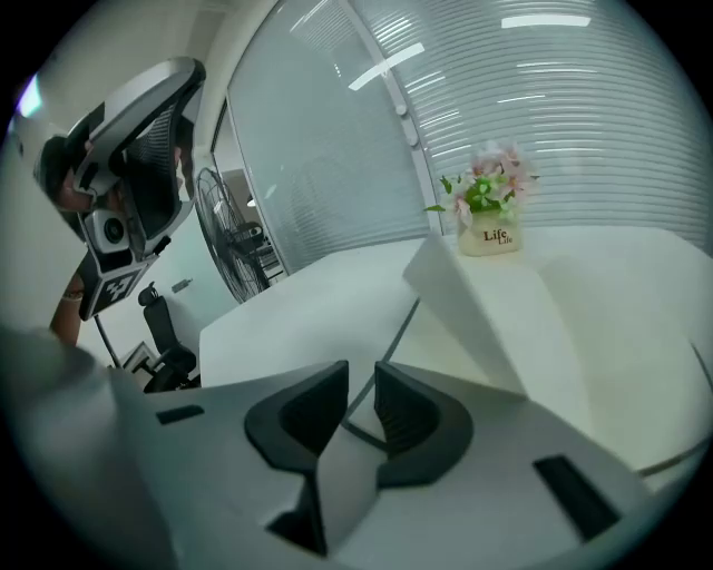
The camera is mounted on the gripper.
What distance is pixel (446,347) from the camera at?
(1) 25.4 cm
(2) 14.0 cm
2
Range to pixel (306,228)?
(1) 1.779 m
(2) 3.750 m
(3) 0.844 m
3
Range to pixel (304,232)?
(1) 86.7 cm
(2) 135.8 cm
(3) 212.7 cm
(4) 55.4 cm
1
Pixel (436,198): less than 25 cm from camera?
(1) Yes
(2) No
2
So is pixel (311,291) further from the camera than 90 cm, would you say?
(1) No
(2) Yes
1
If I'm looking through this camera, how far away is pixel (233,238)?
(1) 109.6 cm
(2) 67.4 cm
2
